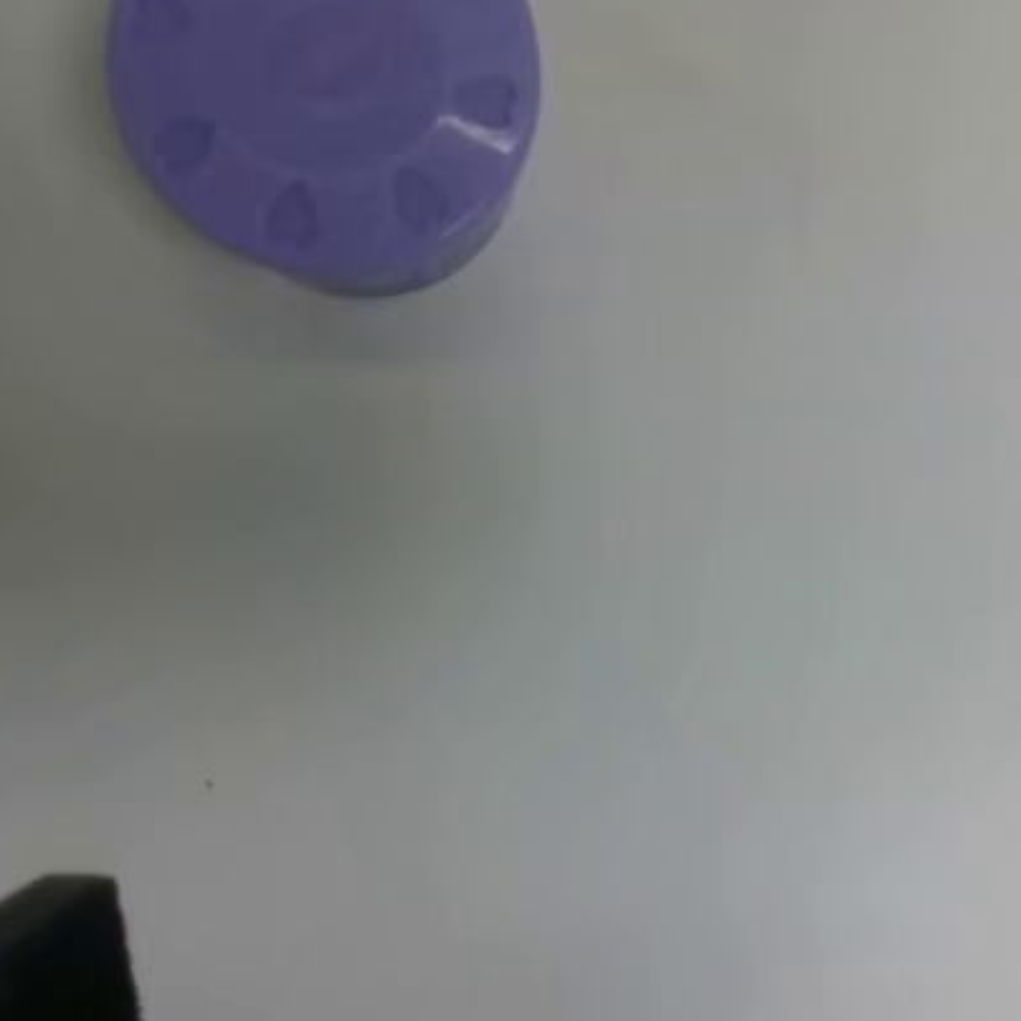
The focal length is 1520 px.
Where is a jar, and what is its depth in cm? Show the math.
Pixel: (325, 133)
Edges: (125, 144), (530, 144)
Span in the image = 530 − 125 = 405 px
Actual span ≈ 7.1 cm
Distance = focal length × actual span / span in the image = 1520 × 7.1 / 405 = 26.6 cm
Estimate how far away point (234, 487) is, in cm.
33.0
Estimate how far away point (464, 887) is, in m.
0.33
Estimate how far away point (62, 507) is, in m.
0.33
